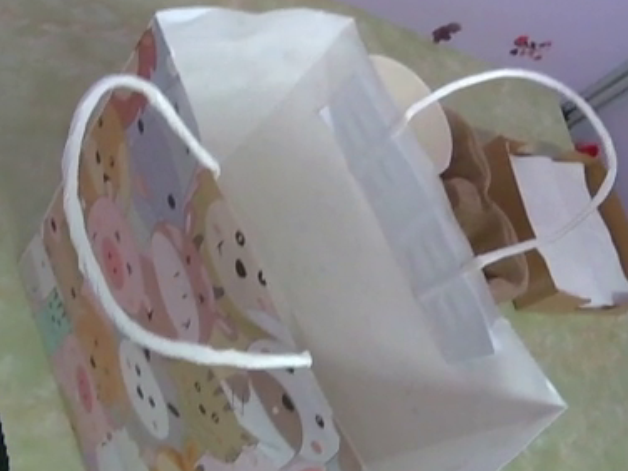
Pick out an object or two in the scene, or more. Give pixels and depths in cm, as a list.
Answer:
- bag [279,298]: 23.1 cm

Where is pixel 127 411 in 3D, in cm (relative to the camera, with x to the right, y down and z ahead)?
(-9.8, 9.2, 34.8)

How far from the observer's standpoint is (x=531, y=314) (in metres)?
0.755

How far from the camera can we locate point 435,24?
0.863 meters

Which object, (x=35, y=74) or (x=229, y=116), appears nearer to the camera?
(x=229, y=116)

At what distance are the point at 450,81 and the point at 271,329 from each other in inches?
27.97

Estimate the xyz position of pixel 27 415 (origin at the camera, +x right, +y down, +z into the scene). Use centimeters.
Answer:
(-18.1, 11.3, 41.8)

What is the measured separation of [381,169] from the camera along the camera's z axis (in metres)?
0.332

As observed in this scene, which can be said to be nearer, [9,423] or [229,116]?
[229,116]

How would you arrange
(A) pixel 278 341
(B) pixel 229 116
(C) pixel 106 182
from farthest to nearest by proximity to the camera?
(B) pixel 229 116 → (C) pixel 106 182 → (A) pixel 278 341

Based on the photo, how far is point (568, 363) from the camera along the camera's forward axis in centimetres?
75.5

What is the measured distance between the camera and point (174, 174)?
0.843ft

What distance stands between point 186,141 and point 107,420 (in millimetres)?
223

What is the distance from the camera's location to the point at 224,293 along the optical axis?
0.817 feet

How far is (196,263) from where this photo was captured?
0.259m

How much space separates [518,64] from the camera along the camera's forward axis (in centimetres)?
96.0

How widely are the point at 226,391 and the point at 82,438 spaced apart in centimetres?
20.0

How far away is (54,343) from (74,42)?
10.62 inches
